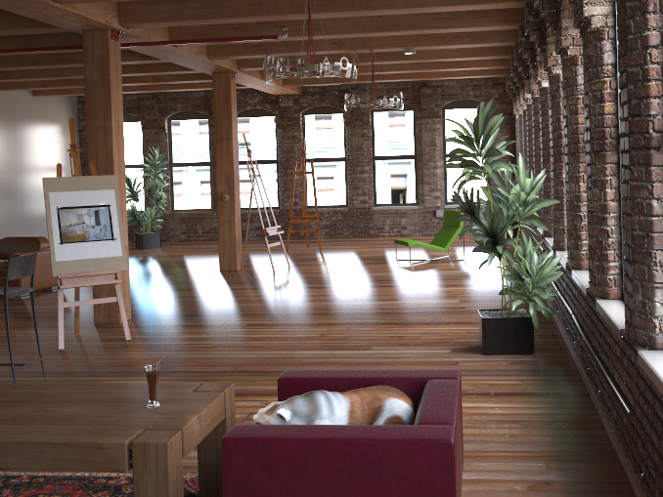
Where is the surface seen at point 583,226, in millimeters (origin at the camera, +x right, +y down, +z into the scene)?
(2003, -178, 6811)

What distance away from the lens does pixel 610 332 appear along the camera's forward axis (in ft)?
16.0

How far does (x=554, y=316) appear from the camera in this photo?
854cm

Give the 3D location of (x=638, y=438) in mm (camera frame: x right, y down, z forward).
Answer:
(1452, 901, 4116)

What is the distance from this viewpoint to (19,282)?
1154cm

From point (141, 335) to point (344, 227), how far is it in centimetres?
986

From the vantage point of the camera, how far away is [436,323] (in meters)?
8.55

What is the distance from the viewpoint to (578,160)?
22.2ft

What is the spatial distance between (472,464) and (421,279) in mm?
7174

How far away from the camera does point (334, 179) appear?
18222 millimetres

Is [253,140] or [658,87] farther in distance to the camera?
[253,140]

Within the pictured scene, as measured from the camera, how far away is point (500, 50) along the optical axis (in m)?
12.6

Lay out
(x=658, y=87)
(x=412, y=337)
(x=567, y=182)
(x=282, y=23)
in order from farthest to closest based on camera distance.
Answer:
(x=282, y=23) → (x=412, y=337) → (x=567, y=182) → (x=658, y=87)

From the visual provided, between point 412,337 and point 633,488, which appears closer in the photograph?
point 633,488

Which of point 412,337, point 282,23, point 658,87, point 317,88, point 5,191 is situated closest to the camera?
point 658,87

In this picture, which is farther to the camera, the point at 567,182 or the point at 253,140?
the point at 253,140

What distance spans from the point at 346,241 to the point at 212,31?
820 centimetres

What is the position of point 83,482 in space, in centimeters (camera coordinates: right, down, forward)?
(-126, 119, 457)

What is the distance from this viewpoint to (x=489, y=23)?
9713mm

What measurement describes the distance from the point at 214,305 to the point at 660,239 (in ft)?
23.0

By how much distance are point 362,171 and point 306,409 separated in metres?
14.5

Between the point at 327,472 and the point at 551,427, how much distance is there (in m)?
2.35

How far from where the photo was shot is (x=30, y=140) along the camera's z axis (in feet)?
55.6
